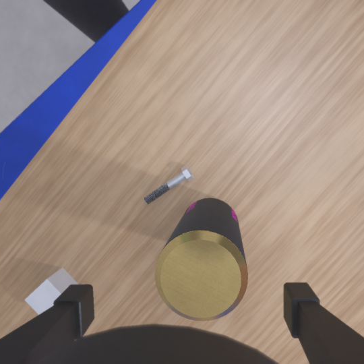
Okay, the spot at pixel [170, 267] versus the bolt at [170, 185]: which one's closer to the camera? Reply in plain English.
The spot at pixel [170, 267] and the bolt at [170, 185] differ in depth, and the closer of them is the spot at pixel [170, 267].
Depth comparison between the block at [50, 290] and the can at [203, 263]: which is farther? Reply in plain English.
When the block at [50, 290] and the can at [203, 263] are compared by camera distance, the farther is the block.
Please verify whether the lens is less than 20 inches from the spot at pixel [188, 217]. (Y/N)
Y.
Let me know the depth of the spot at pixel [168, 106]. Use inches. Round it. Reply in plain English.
The spot at pixel [168, 106] lies at roughly 12 inches from the camera.
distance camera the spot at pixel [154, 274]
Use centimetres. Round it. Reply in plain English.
The depth of the spot at pixel [154, 274] is 33 centimetres.
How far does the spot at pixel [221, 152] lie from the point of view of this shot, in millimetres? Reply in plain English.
The spot at pixel [221, 152] lies at roughly 314 millimetres from the camera.
